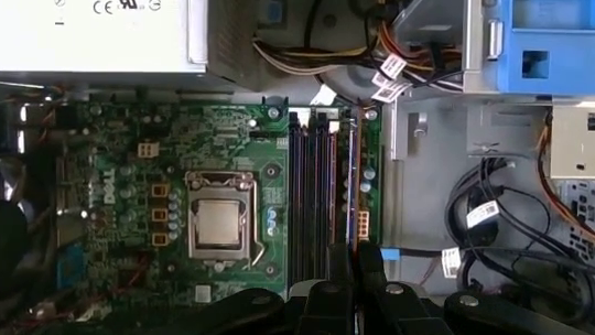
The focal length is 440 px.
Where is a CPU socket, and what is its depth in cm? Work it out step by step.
Pixel: (220, 196)
Edge pixels: (220, 172), (220, 259)
Span in pixels = 259 - 172 = 87 px
Actual span ≈ 6.5 cm
Distance from the camera = focal length × actual span / span in pixels = 440 × 6.5 / 87 = 32.9 cm
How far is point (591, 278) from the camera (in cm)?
28.9
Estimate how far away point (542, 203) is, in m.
0.33
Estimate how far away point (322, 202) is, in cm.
31.9
